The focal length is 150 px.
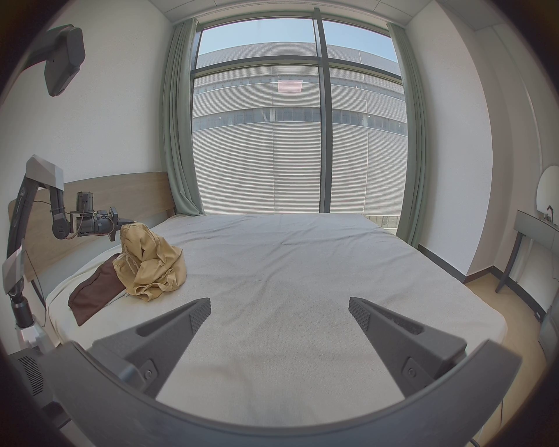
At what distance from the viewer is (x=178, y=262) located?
0.553 m

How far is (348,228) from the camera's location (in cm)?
103.5

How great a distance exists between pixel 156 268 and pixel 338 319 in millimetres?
665

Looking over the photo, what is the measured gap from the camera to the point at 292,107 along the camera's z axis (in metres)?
1.299

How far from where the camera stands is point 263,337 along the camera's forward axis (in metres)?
0.314

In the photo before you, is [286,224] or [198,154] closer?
[286,224]

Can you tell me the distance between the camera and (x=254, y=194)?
60.80 inches

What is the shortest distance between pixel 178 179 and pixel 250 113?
97.7 centimetres

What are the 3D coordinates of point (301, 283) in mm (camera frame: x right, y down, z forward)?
(79, 210, 505)

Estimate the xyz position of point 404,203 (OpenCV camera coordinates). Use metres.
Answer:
(1.355, -0.224, 1.330)

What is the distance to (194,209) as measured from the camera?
1.425 m

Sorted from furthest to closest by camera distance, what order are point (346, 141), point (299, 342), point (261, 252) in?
point (346, 141) → point (261, 252) → point (299, 342)

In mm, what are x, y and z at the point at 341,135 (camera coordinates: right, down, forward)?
(608, -862, 1284)

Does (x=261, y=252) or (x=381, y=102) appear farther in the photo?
(x=381, y=102)

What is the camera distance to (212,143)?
4.504 feet

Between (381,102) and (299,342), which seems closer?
(299,342)

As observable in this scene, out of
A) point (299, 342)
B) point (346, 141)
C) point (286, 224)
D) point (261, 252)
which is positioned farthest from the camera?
point (346, 141)

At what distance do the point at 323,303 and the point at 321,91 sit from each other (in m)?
1.780

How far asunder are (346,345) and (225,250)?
660mm

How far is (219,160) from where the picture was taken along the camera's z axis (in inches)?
56.14

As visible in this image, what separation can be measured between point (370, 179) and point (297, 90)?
1.200 m

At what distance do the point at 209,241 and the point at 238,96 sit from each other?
1484 mm

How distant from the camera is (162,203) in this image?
126.2 cm
